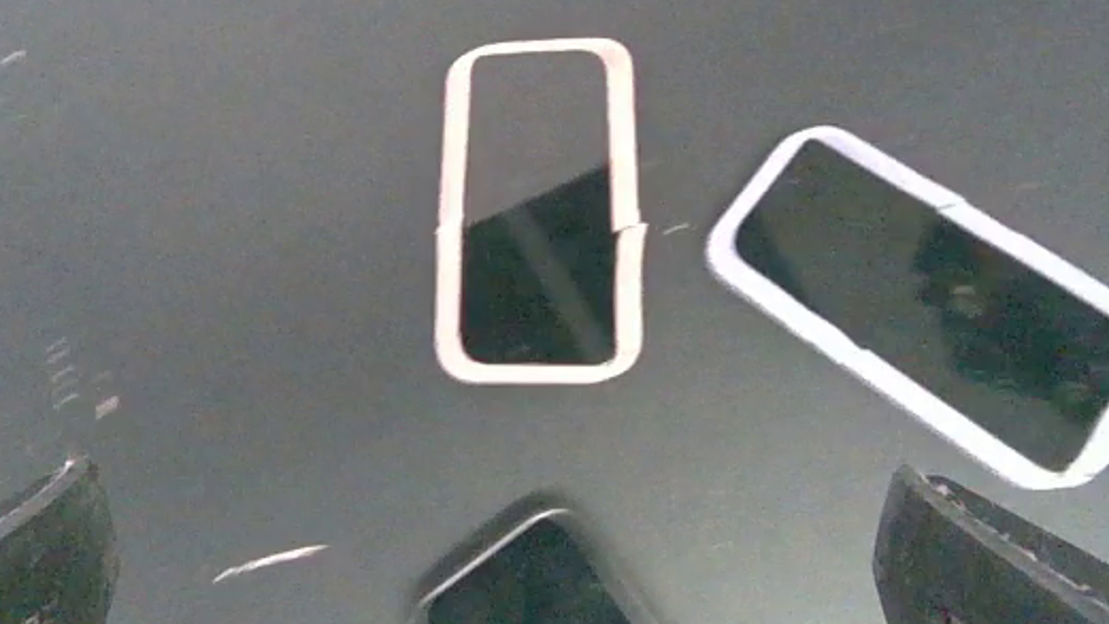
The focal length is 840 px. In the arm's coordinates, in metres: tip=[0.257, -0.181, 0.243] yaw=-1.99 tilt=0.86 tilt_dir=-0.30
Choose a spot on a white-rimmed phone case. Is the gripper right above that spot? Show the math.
White-rimmed phone case: pixel (739, 277)
Going straight down, the gripper lands at: (579, 570)
Gap right in the image ≈ 0.069 m
Gap up in the image ≈ 0.112 m
Image right, in the arm's axes = (cos(yaw), sin(yaw)) = (cos(-1.99), sin(-1.99)) = (-0.407, -0.913)
Image up, in the arm's axes = (-sin(yaw), cos(yaw)) = (0.913, -0.407)
Move = gap right × image right + gap up × image up = 0.069 × (-0.407, -0.913) + 0.112 × (0.913, -0.407) = (0.074, -0.109) m
Goal = tip + move = (0.257, -0.181) + (0.074, -0.109) = (0.331, -0.290) m
Length of the move = √(0.074² + (-0.109)²) = 0.132 m
Lined up (within 0.02 m)? 0.132 ≥ 0.02, so no
